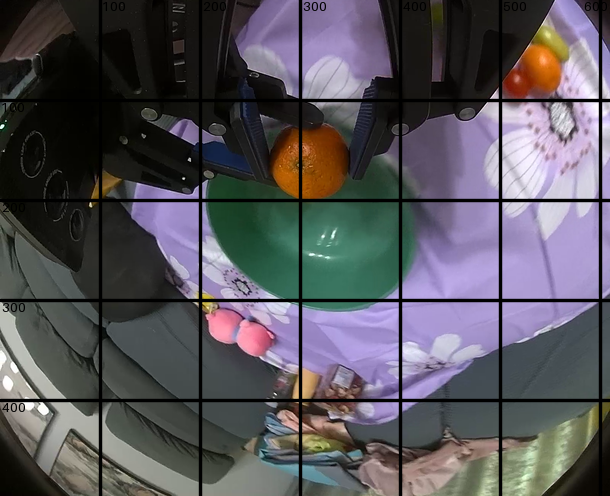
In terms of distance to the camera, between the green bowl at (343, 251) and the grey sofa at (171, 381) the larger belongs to the grey sofa.
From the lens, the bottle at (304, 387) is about 0.594 meters away.
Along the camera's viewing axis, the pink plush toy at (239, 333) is 0.521 meters out.
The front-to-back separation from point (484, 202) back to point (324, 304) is 0.090 meters.
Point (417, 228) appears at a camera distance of 0.240 meters.
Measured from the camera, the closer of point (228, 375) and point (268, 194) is point (268, 194).
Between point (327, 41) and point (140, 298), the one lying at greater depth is point (140, 298).
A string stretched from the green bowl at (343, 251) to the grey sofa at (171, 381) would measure 0.698 meters.
